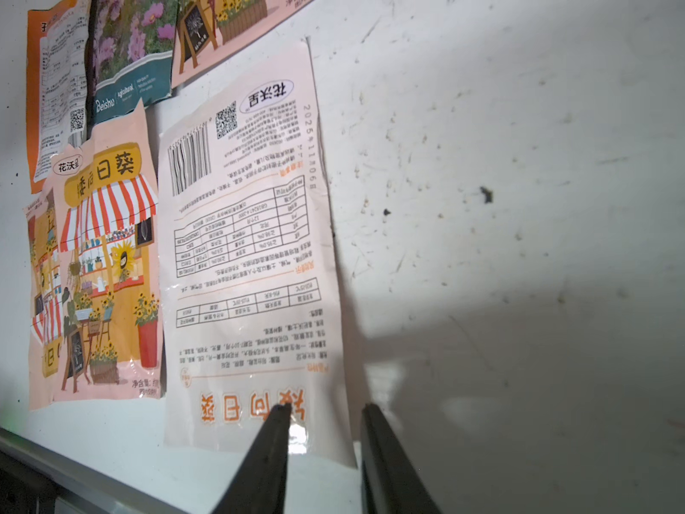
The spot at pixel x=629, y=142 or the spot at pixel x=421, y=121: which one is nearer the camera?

The spot at pixel x=629, y=142, it seems.

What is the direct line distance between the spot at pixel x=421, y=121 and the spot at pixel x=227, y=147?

That's roughly 0.099 metres.

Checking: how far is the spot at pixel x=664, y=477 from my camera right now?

Estimated at 0.080 metres.

